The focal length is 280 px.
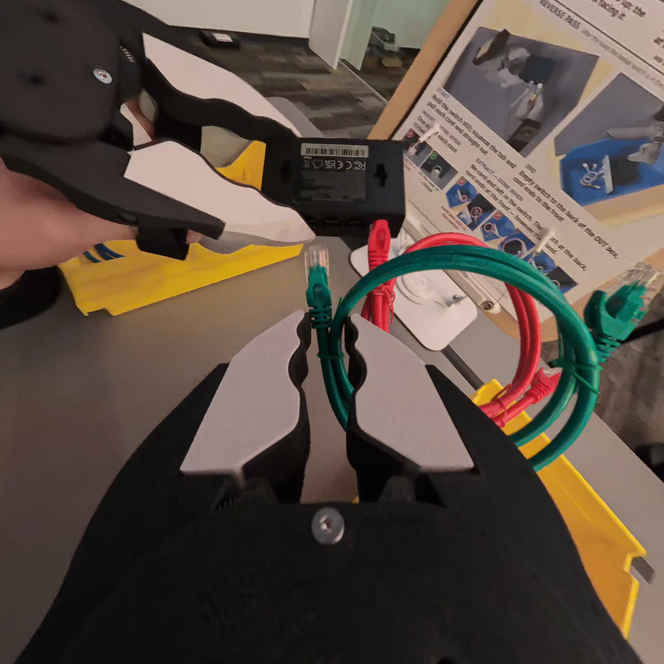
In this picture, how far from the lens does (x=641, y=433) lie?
5.048 feet

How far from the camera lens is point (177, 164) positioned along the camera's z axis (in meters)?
0.122

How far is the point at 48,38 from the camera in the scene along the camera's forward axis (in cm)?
10.2

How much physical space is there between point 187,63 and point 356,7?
375.0 cm

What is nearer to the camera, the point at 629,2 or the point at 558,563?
the point at 558,563

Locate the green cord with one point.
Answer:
(467, 266)

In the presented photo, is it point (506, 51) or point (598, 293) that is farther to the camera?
point (506, 51)

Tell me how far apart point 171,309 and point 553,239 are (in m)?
0.446

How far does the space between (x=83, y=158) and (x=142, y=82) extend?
64mm

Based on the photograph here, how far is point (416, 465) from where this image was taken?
0.210 feet

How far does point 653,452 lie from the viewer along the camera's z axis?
4.529 feet

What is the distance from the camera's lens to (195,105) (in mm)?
140

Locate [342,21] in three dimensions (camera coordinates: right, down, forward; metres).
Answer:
(0.089, -2.713, 2.438)

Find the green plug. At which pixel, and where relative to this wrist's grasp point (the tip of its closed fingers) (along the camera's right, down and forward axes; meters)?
(316, 266), offset (-0.006, -0.025, -0.010)

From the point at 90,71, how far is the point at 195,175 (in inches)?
1.88

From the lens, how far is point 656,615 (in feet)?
1.175

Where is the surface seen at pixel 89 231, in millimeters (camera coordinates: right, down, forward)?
(-117, -48, 134)

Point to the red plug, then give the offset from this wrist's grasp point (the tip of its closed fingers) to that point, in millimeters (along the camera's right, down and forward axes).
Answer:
(379,233), offset (28, -48, 11)

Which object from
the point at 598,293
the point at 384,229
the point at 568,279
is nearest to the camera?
the point at 598,293

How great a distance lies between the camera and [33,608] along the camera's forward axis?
0.707 ft
